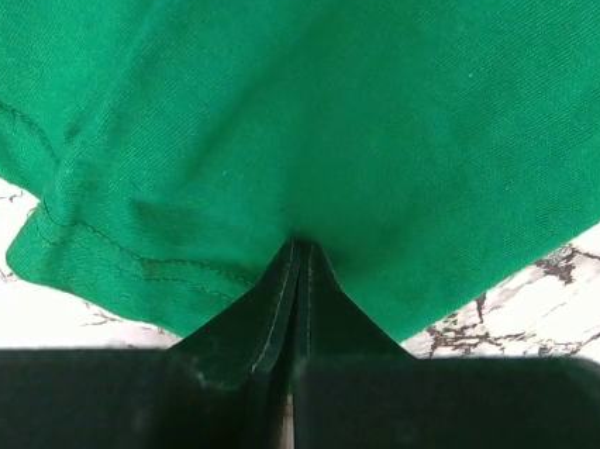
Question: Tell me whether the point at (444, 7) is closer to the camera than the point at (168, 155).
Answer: Yep.

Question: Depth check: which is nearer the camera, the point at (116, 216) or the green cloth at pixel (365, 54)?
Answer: The green cloth at pixel (365, 54).

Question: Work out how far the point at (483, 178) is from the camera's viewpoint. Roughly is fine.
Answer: 5 in.

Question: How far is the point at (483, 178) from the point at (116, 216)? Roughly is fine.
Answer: 4 in.

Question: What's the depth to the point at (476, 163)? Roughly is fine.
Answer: 5 in.

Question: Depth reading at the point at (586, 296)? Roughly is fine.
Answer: 6 in.

